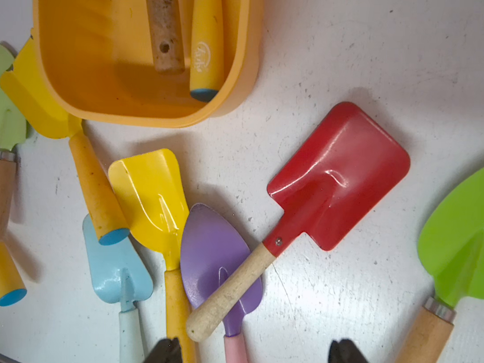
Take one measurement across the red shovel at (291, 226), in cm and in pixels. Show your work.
Real size ~ 20.4 cm
Edge pixels: (190, 337), (381, 128)
Size in the image = sqrt((381 - 190)**2 + (337 - 128)**2) = 283 px
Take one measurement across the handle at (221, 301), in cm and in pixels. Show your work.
Real size ~ 8.7 cm
Edge pixels: (189, 335), (270, 253)
Size in the image = sqrt((270 - 189)**2 + (335 - 253)**2) = 115 px
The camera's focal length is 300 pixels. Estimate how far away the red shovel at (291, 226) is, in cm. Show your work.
Distance from the camera = focal length * real size / size in the image = 300 * 20.4 / 283 = 21.6 cm
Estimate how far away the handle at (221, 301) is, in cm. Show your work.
Distance from the camera = focal length * real size / size in the image = 300 * 8.7 / 115 = 22.7 cm
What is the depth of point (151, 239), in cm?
28.2
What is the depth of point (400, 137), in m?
0.21
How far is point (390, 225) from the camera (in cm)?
22.5
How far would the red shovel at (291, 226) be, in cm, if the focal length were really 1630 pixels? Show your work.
Distance from the camera = focal length * real size / size in the image = 1630 * 20.4 / 283 = 117.5 cm
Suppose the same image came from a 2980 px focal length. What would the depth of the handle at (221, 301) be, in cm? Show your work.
Distance from the camera = focal length * real size / size in the image = 2980 * 8.7 / 115 = 225.4 cm
